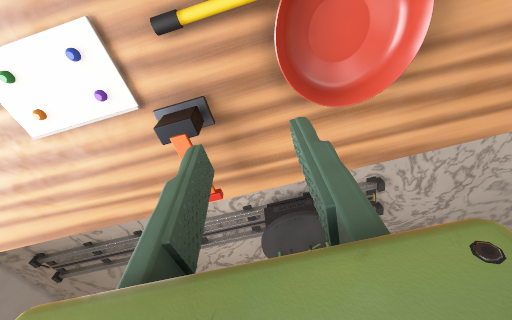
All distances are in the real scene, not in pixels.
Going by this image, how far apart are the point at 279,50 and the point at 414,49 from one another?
0.175m

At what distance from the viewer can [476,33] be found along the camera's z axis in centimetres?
32.6

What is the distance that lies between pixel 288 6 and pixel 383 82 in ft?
0.545

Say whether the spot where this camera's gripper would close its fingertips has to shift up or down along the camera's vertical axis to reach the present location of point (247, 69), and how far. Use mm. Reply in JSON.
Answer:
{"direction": "up", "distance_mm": 125}

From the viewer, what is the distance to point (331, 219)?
7.4 centimetres

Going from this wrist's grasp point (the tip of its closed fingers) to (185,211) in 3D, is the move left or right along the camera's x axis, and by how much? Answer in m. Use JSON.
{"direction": "left", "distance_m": 0.025}

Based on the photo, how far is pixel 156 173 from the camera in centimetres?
44.0

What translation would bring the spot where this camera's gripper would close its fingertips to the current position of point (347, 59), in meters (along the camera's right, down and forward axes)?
(0.140, -0.136, 0.186)

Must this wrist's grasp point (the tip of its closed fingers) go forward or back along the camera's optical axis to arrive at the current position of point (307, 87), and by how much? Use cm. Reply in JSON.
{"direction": "forward", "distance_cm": 18.4}

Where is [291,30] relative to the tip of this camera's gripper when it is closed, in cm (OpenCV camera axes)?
(5.2, -16.2, 15.5)

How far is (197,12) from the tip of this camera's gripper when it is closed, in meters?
0.233

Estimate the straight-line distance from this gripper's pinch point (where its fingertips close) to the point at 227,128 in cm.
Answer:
25.5

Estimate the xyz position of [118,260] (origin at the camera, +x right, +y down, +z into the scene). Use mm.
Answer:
(-1091, 798, 1772)

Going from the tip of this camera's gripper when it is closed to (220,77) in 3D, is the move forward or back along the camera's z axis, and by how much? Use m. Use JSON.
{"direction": "forward", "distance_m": 0.200}

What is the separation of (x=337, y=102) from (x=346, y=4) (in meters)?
0.125

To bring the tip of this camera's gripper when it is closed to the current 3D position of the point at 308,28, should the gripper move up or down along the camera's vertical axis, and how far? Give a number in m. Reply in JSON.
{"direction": "up", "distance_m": 0.168}

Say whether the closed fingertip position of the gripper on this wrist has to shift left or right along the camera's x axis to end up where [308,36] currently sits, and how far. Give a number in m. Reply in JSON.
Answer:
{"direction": "right", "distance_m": 0.078}

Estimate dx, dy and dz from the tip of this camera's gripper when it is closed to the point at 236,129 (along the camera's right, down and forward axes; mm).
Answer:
(-30, -41, 249)

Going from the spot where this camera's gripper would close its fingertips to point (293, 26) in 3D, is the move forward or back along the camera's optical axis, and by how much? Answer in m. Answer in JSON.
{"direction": "forward", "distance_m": 0.153}

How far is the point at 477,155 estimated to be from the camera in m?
1.367
